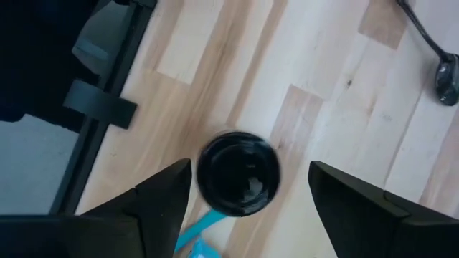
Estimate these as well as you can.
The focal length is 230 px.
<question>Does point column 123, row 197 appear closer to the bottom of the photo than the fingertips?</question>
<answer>Yes</answer>
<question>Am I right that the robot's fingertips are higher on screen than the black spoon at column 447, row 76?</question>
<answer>No</answer>
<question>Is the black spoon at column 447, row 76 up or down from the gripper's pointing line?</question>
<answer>Up</answer>
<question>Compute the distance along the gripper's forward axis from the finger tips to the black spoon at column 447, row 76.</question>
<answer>5.5 in</answer>
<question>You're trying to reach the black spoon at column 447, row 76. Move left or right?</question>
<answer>Right</answer>
